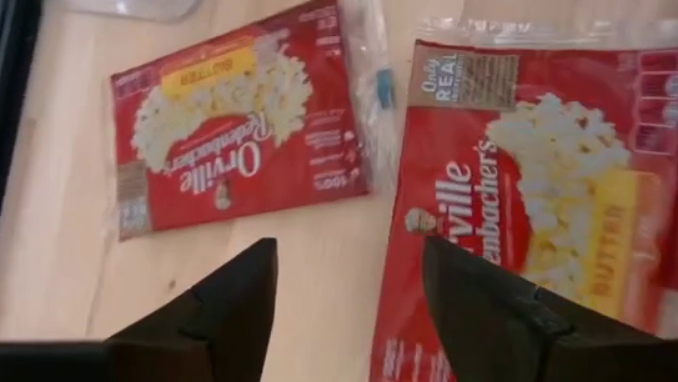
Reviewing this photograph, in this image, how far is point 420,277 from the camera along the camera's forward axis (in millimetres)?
173

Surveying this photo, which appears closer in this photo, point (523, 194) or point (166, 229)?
point (523, 194)

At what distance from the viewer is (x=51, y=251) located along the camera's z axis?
0.888 feet

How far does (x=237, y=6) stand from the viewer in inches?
8.88

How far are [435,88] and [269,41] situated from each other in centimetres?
8.7

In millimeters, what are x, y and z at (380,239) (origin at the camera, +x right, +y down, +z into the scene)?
(19, 23, 195)

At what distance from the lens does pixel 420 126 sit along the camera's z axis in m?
0.176

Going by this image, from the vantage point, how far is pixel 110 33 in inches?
10.15

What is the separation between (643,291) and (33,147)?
36.3 cm

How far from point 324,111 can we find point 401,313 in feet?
0.320

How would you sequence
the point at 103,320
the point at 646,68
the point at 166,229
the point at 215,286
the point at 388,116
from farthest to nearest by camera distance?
the point at 103,320 > the point at 166,229 > the point at 388,116 > the point at 646,68 > the point at 215,286

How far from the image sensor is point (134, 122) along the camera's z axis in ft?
0.750

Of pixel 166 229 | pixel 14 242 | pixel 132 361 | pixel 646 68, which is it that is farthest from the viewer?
pixel 14 242

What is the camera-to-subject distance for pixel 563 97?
0.160 metres

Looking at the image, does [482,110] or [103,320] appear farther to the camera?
[103,320]

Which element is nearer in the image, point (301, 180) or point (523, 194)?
point (523, 194)

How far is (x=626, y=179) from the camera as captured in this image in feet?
0.497

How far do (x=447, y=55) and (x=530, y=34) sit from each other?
0.116 feet

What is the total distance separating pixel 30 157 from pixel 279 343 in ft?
0.756

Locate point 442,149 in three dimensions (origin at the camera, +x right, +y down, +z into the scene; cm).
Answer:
(4.3, -1.8, 17.2)

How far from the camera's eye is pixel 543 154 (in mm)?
161

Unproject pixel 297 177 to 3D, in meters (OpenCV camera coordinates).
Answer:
(-0.020, -0.006, 0.193)

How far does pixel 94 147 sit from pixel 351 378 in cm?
21.7
